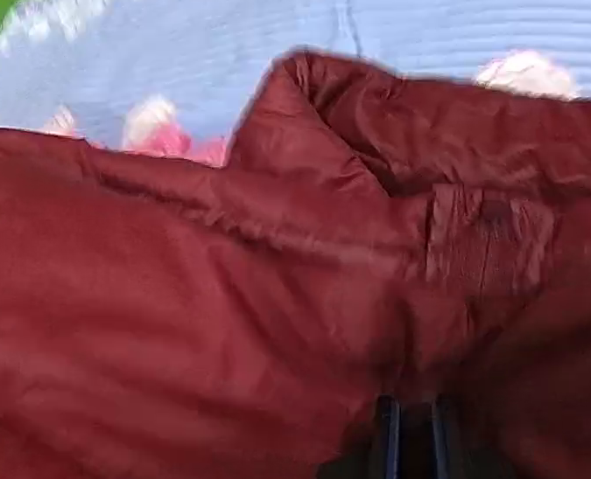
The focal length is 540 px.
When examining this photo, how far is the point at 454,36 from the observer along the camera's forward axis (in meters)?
0.202

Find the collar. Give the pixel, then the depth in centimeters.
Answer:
(496, 141), 14.6 centimeters

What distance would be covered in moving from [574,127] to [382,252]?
69 millimetres

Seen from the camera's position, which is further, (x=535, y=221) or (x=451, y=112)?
(x=451, y=112)

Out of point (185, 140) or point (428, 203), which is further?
point (185, 140)

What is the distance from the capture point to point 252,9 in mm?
285

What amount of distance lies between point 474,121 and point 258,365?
0.094 meters

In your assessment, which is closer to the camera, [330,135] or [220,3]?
[330,135]

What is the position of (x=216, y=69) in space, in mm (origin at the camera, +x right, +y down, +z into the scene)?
(-44, -89, 275)

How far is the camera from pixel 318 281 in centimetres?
13.6

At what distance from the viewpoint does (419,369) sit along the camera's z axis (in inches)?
4.94

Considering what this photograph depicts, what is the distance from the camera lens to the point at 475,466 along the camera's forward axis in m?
0.086

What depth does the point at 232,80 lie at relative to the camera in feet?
0.868

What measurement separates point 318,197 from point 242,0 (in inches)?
7.89

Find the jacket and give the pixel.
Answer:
(59,359)

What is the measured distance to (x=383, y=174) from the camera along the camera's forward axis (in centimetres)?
15.4

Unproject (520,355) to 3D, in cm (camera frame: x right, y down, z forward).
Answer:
(5.2, 2.7, 11.5)

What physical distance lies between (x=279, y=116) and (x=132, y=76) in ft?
0.597

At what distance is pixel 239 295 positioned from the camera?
0.136 metres
